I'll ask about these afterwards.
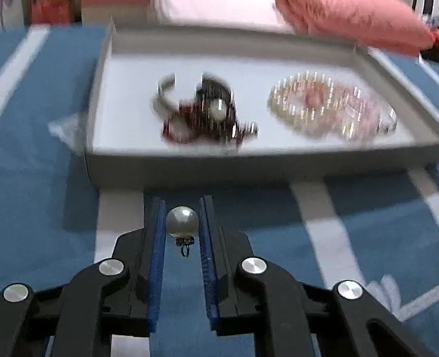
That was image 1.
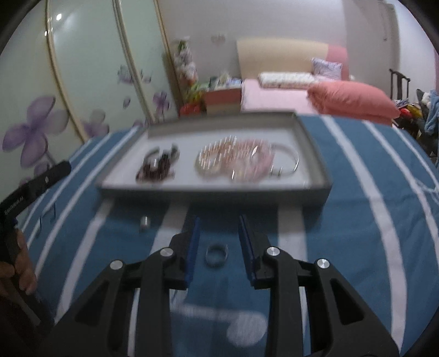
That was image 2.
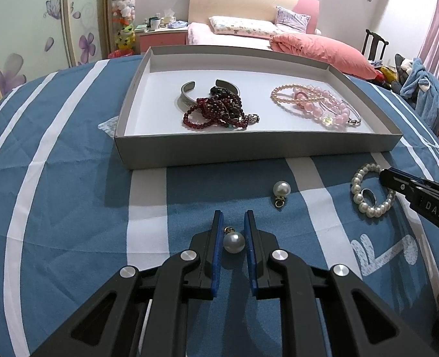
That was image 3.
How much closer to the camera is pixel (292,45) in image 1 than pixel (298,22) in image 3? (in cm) 120.1
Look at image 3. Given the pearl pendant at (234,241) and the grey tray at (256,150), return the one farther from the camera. grey tray
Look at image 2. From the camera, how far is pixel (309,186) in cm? 14.7
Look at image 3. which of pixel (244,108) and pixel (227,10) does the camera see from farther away pixel (227,10)
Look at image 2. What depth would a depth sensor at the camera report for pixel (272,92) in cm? 143.3
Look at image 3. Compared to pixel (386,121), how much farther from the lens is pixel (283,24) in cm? 138.3
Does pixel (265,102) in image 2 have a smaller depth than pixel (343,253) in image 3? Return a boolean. false
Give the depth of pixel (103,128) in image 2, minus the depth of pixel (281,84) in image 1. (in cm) 70.4
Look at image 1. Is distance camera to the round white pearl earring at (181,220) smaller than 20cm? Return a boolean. true
